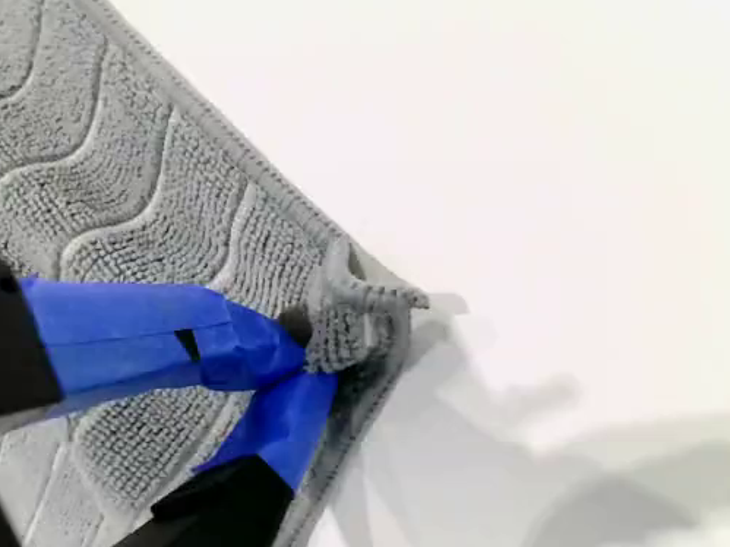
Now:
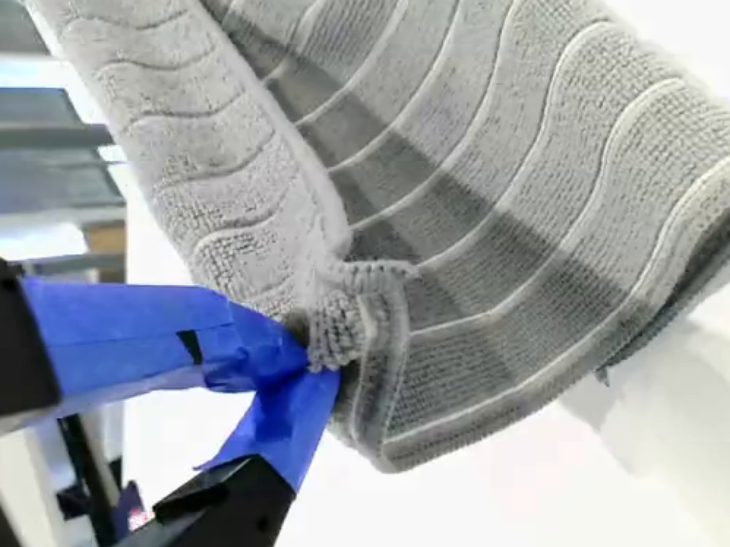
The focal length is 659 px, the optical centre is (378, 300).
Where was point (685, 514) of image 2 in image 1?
out of view
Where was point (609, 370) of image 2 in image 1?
out of view
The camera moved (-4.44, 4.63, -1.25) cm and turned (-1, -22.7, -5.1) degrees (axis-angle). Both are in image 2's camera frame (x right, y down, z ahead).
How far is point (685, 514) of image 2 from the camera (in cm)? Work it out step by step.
Same point in image 1: out of view, so can't triangulate
Depth by eye ≈ 19.1 cm
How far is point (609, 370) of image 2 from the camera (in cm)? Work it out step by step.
Same point in image 1: out of view, so can't triangulate
Depth by eye ≈ 20.0 cm
